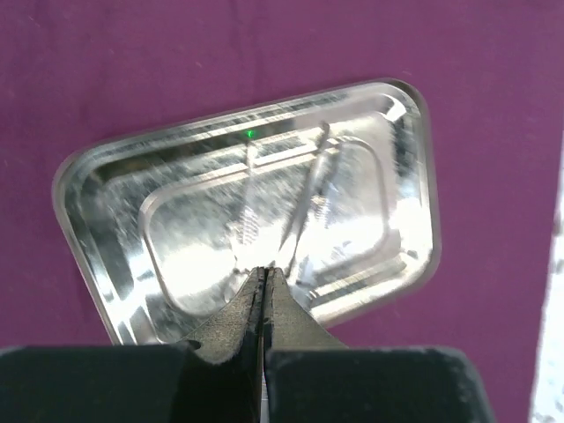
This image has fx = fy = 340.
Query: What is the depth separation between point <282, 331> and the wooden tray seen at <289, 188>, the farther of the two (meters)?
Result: I can't see the wooden tray here.
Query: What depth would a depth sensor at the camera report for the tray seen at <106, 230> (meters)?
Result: Maybe 0.206 m.
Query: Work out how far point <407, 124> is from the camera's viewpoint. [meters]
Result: Somewhere near 0.258 m.
